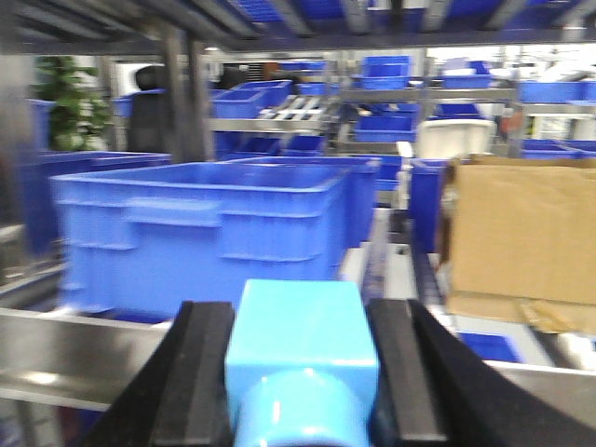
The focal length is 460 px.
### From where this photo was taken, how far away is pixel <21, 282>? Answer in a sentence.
It's roughly 63.3 cm from the lens.

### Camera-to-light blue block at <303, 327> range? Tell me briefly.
Estimated at 10.3 cm.

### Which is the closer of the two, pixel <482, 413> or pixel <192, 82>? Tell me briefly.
Should be pixel <482, 413>.

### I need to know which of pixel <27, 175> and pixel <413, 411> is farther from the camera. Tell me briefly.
pixel <27, 175>

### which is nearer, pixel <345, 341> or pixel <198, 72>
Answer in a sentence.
Pixel <345, 341> is closest.

